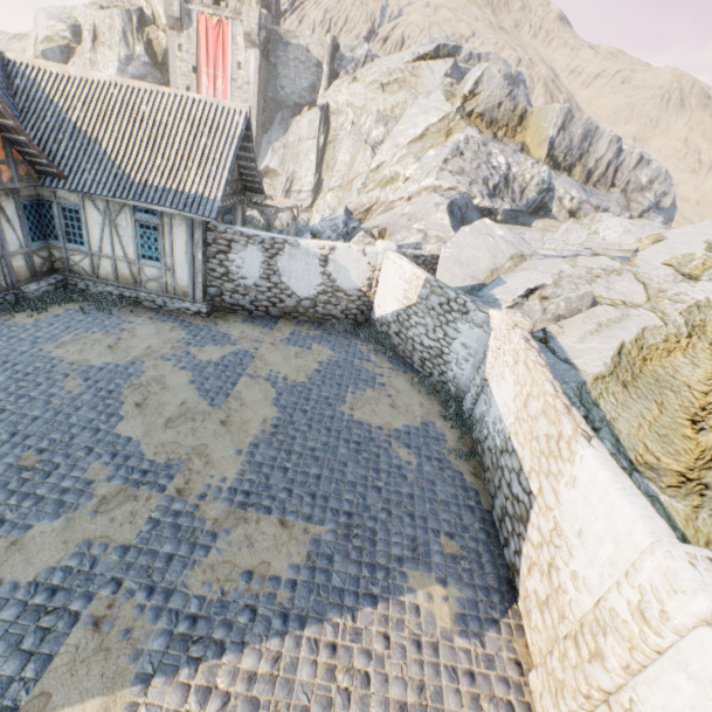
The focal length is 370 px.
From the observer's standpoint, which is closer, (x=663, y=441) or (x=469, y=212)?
(x=663, y=441)

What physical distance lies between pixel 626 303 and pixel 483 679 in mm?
10620

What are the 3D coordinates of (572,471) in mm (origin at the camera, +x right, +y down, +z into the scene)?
(3268, 1748, 5672)

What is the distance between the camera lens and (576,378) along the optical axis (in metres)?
8.70

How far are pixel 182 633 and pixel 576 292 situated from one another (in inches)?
471

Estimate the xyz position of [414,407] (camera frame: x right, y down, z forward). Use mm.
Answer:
(1659, 1460, 10656)

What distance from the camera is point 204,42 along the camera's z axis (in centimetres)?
3587

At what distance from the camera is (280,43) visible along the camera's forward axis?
38.0 meters

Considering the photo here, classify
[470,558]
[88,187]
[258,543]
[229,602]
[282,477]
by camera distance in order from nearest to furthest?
1. [229,602]
2. [258,543]
3. [470,558]
4. [282,477]
5. [88,187]

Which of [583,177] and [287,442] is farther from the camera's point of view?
[583,177]

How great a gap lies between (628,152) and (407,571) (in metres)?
35.3

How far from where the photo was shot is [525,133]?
2825 cm

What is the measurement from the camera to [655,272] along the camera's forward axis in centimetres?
1275

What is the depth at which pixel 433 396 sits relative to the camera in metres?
11.3

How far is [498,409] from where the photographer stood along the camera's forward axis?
8.73 meters

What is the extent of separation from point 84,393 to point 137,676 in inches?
244

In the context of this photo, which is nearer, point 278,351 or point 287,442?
point 287,442

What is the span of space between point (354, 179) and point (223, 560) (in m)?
32.2

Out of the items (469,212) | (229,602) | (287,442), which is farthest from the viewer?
(469,212)

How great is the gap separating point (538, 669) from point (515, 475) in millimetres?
2963

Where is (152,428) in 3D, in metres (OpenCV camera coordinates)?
(-4.43, 1.57, 8.16)

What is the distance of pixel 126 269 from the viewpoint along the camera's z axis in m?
12.4

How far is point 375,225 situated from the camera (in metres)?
21.2
